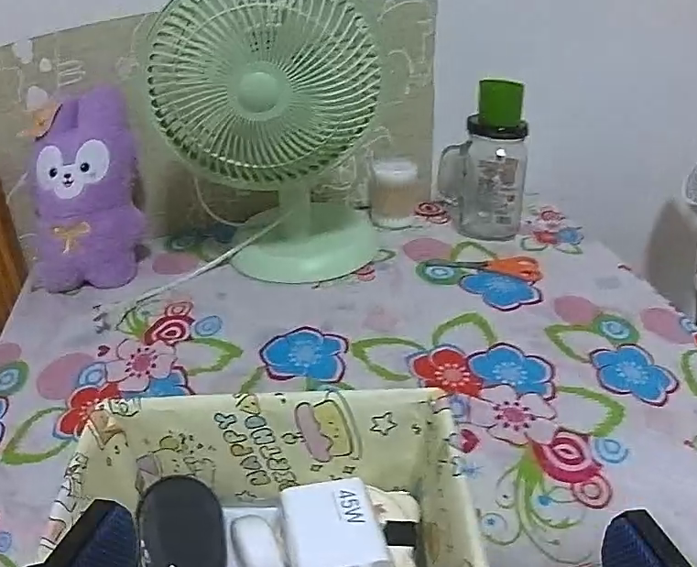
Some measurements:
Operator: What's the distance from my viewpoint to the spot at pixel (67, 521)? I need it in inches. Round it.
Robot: 9 inches.
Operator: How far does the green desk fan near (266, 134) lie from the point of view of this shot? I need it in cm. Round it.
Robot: Close to 47 centimeters.
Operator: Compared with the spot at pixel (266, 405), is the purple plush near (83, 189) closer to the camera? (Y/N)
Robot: N
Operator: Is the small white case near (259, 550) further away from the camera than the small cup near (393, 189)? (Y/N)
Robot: N
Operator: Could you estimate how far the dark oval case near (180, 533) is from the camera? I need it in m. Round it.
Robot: Approximately 0.28 meters.
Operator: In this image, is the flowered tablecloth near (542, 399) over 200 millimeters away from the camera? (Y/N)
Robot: Y
